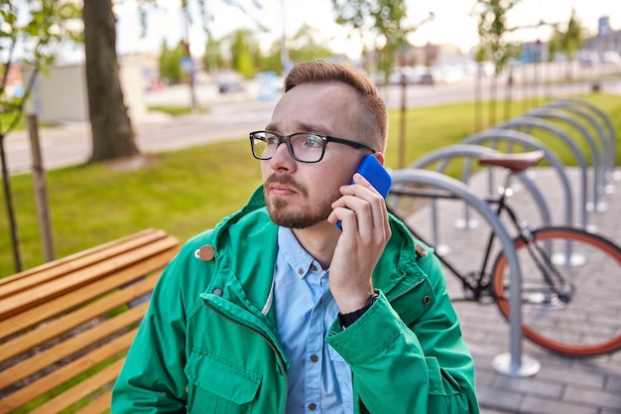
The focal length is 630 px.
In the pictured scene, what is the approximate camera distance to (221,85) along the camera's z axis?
57.1 m

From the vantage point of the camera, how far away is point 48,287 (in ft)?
7.97

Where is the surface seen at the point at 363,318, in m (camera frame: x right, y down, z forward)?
(0.14, 0.28, 1.62)

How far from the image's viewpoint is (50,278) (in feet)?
8.34

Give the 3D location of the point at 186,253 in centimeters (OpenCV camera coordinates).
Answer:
(-39, 15, 201)

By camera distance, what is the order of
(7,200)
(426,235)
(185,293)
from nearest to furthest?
(185,293), (7,200), (426,235)

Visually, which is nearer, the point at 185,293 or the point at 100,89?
the point at 185,293

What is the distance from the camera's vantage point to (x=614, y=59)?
77.2 meters

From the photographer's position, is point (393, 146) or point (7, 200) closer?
point (7, 200)

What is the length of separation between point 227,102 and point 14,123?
41.5 m

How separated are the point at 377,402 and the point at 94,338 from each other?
4.47ft

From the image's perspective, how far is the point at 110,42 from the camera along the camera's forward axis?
978 cm

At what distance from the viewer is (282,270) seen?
200 cm

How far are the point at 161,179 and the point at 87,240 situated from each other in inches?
116

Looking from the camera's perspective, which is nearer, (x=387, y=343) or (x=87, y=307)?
(x=387, y=343)

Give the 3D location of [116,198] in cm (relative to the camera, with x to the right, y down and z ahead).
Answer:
(-280, -13, 912)

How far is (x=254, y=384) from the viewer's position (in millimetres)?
1819

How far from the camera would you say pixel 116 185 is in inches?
378

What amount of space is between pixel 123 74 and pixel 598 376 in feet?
89.7

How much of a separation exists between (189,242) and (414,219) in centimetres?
628

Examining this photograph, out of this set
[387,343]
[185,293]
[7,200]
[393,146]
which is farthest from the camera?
[393,146]

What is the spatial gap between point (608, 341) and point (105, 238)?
556cm

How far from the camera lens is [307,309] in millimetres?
1963
